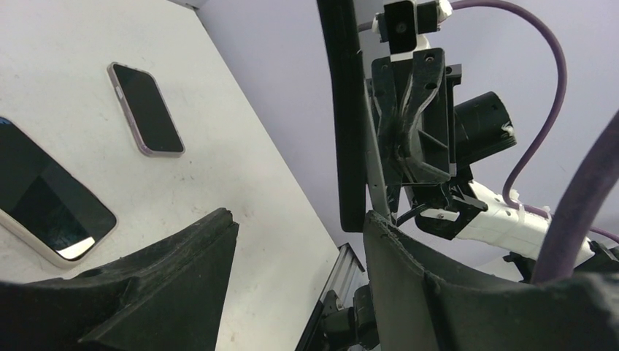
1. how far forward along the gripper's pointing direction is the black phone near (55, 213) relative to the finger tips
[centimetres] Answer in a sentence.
The black phone near (55, 213) is 7.5 centimetres ahead.
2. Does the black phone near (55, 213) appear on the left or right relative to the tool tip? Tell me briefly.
Left for the black phone near (55, 213).
